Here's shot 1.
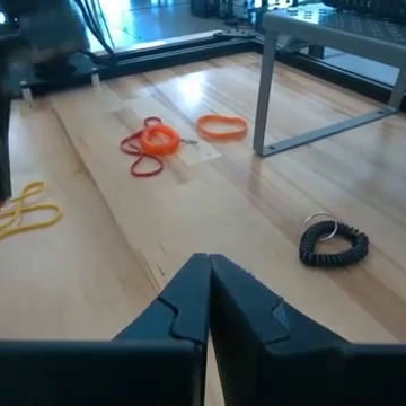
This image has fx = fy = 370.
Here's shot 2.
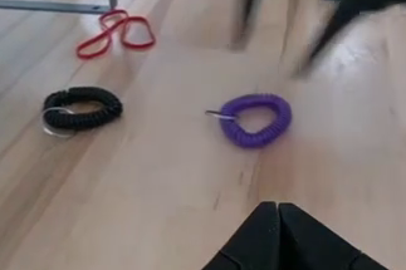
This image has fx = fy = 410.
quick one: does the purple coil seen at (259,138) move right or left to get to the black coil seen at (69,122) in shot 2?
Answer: left
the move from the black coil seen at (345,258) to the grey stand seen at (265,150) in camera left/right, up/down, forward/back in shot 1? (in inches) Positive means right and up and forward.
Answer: -1.0, 3.8, 5.3
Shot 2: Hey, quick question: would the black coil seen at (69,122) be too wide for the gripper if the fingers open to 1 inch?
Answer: yes
